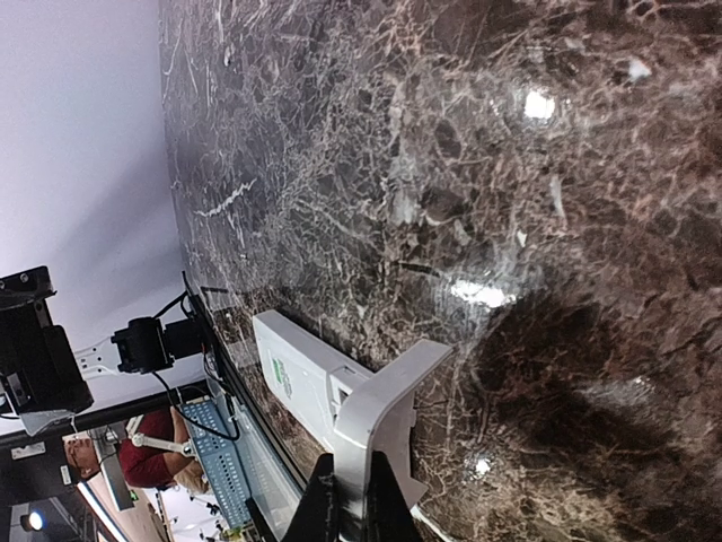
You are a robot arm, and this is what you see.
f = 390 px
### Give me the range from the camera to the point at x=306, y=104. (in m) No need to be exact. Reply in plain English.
The depth of the point at x=306, y=104 is 0.15 m.

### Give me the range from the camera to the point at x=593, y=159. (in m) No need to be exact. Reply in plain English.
The depth of the point at x=593, y=159 is 0.06 m.

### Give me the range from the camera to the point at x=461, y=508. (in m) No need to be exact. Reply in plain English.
The depth of the point at x=461, y=508 is 0.12 m.

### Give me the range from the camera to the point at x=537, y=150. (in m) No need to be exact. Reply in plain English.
The depth of the point at x=537, y=150 is 0.07 m.

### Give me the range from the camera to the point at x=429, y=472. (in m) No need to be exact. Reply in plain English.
The depth of the point at x=429, y=472 is 0.14 m.

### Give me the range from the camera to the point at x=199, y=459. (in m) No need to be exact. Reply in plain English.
The depth of the point at x=199, y=459 is 0.69 m.

